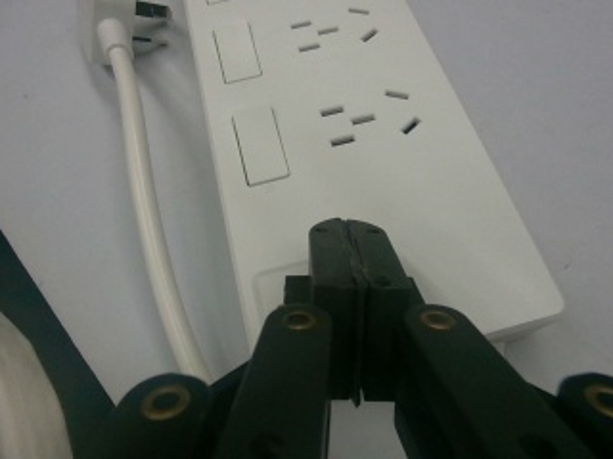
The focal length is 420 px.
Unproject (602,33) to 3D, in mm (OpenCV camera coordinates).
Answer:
(131, -87, 182)

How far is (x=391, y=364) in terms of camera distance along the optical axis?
0.251 ft

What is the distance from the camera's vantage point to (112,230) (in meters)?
0.16

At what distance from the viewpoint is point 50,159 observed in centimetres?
17.2

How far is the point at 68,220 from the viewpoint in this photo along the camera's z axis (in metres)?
0.16

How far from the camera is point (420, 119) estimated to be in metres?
0.14

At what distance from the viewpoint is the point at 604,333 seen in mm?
131

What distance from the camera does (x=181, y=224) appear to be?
155 millimetres

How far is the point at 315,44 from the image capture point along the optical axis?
15.5cm

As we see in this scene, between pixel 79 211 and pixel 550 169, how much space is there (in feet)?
0.59

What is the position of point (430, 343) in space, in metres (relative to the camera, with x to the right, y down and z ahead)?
(0.020, 0.018, 0.065)

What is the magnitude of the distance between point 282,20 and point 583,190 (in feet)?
0.43

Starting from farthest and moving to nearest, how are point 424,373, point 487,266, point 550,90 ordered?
point 550,90, point 487,266, point 424,373

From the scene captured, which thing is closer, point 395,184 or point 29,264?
point 395,184

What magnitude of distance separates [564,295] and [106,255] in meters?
0.16

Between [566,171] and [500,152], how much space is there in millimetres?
24

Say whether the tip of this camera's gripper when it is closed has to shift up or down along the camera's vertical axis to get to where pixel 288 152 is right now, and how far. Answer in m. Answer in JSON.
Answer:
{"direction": "up", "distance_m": 0.032}

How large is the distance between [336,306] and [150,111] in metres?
0.14

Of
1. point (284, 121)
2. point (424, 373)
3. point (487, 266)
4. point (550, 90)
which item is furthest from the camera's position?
point (550, 90)

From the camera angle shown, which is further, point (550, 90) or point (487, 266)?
point (550, 90)

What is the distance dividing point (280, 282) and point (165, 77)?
0.401 feet

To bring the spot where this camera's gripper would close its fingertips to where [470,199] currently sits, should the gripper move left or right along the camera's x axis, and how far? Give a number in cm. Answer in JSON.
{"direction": "right", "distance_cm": 4.0}

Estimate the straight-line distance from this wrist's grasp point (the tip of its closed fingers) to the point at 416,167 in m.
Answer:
0.04

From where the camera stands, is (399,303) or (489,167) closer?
(399,303)

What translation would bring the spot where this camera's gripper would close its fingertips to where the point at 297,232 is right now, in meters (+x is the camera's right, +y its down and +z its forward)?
(-0.012, -0.006, 0.012)

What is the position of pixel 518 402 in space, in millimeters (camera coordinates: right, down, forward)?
(27, 22, 53)

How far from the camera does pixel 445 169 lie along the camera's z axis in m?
0.13
